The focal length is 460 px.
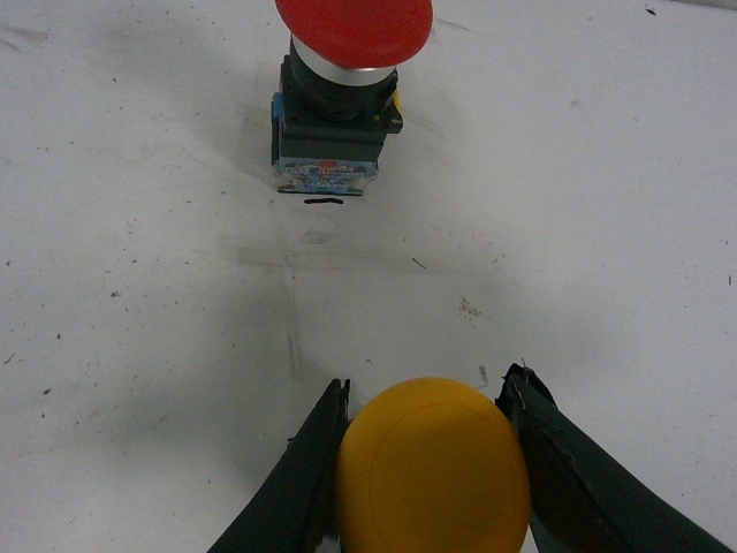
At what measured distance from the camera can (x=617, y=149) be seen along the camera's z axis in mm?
216

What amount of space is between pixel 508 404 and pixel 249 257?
0.10 m

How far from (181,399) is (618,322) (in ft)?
0.55

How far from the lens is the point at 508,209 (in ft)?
0.63

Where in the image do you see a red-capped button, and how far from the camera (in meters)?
(334, 128), 0.136 meters

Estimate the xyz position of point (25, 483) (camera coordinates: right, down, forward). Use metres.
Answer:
(-0.096, 0.056, 0.127)

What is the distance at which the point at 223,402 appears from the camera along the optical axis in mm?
144

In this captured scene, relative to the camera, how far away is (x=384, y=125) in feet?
0.46

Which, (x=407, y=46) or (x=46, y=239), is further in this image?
(x=46, y=239)

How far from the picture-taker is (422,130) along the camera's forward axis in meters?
0.19

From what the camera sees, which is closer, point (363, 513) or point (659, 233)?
point (363, 513)

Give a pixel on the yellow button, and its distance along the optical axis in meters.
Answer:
[433, 468], 0.077 meters

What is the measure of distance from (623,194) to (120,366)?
21.5cm

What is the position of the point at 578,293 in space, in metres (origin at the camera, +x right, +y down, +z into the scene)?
(0.085, 0.004, 0.186)

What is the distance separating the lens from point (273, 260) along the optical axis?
16.1 centimetres

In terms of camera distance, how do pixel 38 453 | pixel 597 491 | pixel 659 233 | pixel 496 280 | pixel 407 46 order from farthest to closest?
pixel 659 233
pixel 496 280
pixel 38 453
pixel 407 46
pixel 597 491

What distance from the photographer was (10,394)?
132 millimetres

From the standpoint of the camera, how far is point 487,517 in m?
0.08
